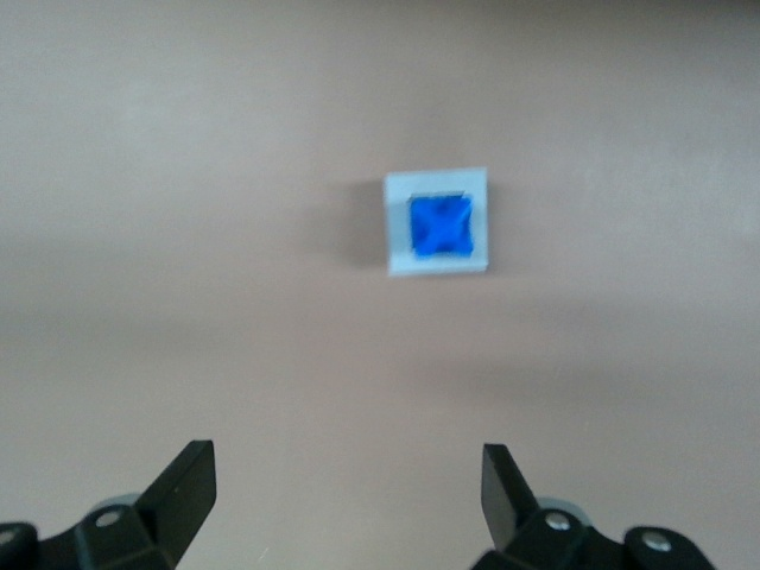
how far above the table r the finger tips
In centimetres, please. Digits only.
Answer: 35.8
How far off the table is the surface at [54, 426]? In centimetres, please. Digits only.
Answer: 0.0
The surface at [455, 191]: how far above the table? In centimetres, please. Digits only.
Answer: 7.7
